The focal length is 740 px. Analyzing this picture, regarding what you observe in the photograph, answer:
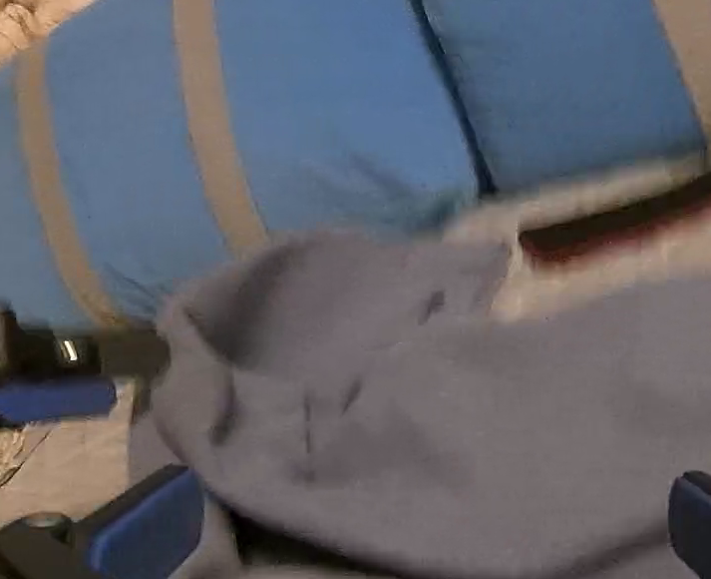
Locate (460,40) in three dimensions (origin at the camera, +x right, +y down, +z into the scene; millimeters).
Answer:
(74, -183, 519)

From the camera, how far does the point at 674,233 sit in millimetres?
394

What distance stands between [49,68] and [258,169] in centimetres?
28.5

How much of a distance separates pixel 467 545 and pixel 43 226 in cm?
61.5

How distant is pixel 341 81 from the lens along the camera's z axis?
1.860 feet

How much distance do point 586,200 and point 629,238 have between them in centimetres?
7.5

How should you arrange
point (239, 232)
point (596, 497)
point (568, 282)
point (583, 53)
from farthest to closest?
1. point (239, 232)
2. point (583, 53)
3. point (568, 282)
4. point (596, 497)

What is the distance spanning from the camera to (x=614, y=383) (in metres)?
0.27

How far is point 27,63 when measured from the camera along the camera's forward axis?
71.5 cm

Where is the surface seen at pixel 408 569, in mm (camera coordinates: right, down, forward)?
(17, 95, 240)

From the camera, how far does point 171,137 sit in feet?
2.08

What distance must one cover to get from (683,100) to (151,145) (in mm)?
448

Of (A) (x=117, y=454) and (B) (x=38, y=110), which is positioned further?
(B) (x=38, y=110)

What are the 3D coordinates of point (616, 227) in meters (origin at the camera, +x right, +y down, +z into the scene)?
(0.156, -0.038, 0.424)

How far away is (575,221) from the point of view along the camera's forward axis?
0.45 m

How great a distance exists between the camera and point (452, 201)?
559 millimetres

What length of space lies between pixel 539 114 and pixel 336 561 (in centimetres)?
35.6

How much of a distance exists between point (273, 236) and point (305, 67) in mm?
143

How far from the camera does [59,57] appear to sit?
690mm

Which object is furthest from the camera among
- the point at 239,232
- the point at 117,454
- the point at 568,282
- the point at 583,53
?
the point at 239,232

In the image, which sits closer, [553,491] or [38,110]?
[553,491]

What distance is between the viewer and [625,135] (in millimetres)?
475
